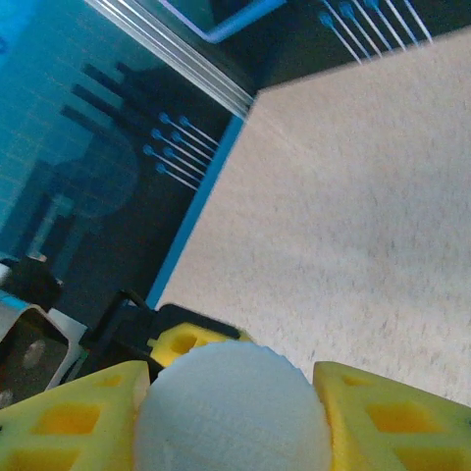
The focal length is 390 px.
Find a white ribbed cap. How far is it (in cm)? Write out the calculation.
Location: (231, 407)
Endpoints: (141, 405), (322, 405)
Apparent span = 322 - 141 = 181 px
Real span: about 3.6 cm
Depth = focal length * real span / apparent span = 390 * 3.6 / 181 = 7.8 cm
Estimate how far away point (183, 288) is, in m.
0.686
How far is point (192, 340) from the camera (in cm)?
16.8
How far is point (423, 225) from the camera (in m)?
0.374
